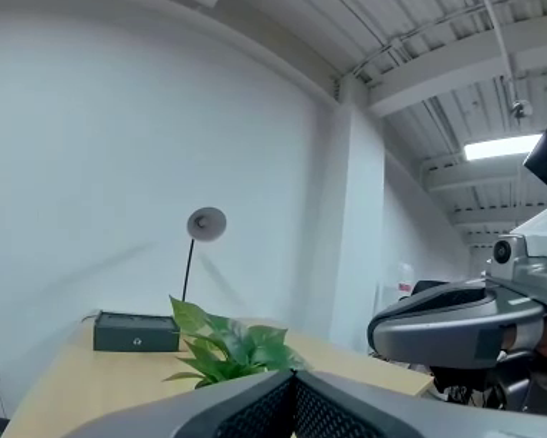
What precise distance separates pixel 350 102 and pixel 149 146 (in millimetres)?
1531

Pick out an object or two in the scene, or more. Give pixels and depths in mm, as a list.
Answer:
- leafy plant (229, 349): 218 mm

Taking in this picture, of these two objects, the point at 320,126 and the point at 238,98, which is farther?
the point at 320,126

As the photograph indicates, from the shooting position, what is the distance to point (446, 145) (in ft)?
7.574

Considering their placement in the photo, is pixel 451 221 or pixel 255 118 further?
pixel 451 221

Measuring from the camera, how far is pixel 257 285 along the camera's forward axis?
4.089 feet

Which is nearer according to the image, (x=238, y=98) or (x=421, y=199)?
(x=238, y=98)

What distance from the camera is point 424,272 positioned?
267.7cm

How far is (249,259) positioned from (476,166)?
328.1 centimetres

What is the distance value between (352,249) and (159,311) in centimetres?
124.0

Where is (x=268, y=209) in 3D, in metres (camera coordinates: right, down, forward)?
(-0.032, -0.059, 1.372)

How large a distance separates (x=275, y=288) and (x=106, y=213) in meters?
1.014

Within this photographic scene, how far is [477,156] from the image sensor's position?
153.5cm

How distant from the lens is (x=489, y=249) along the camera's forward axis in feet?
12.050

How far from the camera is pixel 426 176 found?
285.1cm

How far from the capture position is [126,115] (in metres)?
0.996

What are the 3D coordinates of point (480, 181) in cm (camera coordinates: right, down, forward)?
(274.5, -67.8, 226.0)

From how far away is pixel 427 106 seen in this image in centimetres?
189.5
